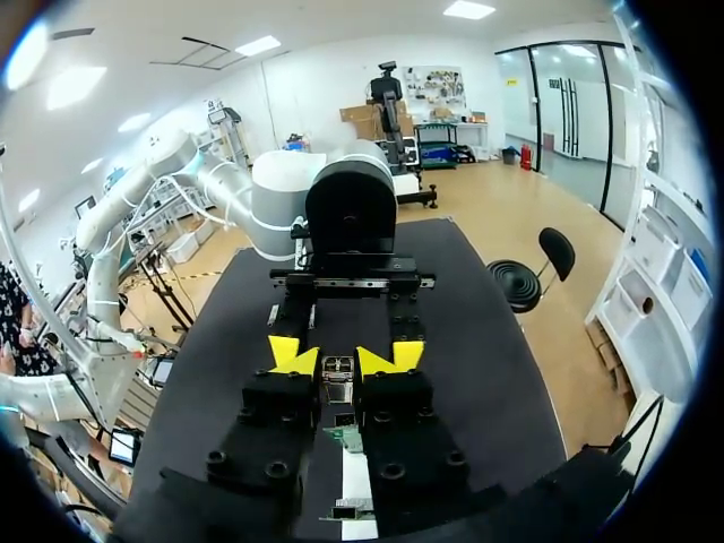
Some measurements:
Give the depth of point column 546, row 317 relative to the camera. Measure in cm. A rough figure will do. -> Around 103 cm.
Of point column 529, row 157 and point column 306, row 184, which is a longer way from the camera? -> Point column 529, row 157.
What's the camera's distance to point column 263, row 222? Measure in cm. A rough figure will do. -> Around 34 cm.
please estimate depth for point column 489, row 362
Measure in cm. A rough figure will do. -> Around 29 cm.
distance point column 489, row 362 and point column 263, row 222
Measure in cm. A rough figure will do. -> Around 40 cm.
